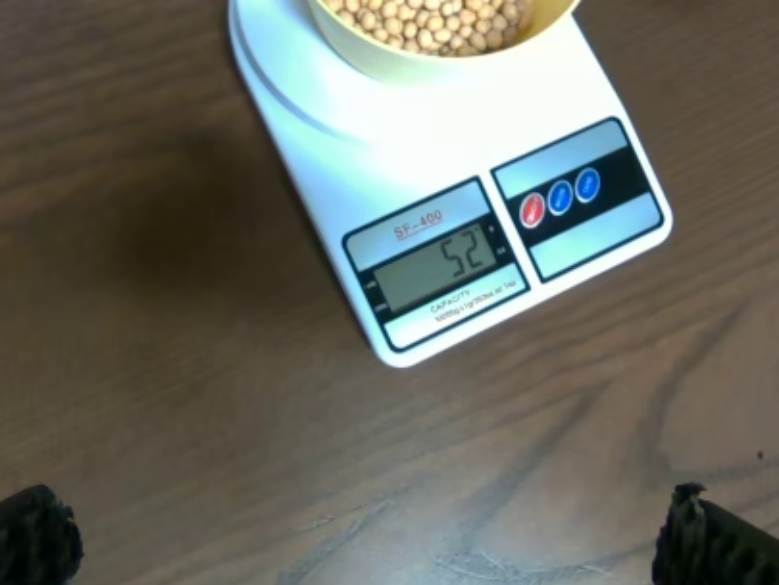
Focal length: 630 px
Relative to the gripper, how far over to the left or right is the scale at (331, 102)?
Left 1.7 centimetres
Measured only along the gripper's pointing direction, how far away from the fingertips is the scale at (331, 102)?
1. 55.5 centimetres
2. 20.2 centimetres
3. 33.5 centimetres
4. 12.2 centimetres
2
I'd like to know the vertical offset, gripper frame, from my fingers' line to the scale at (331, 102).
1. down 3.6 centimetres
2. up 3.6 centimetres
2
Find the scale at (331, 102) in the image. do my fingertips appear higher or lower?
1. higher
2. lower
2
